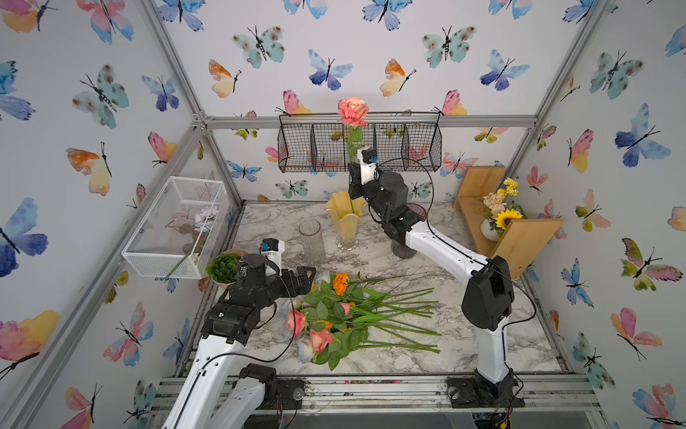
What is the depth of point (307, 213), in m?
1.20
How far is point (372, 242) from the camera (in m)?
1.09
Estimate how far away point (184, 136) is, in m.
0.89
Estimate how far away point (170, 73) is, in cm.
81.4
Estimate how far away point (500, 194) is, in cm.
87.9
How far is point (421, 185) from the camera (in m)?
1.18
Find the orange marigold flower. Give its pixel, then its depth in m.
(341, 281), 0.880 m
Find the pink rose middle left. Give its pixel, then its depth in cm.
(297, 319), 76.6 cm
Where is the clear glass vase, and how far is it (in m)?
(310, 229), 0.955 m
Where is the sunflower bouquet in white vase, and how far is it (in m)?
(499, 215), 0.838 m
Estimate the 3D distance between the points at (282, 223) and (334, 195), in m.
0.33
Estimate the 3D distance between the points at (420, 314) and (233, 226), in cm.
87.5
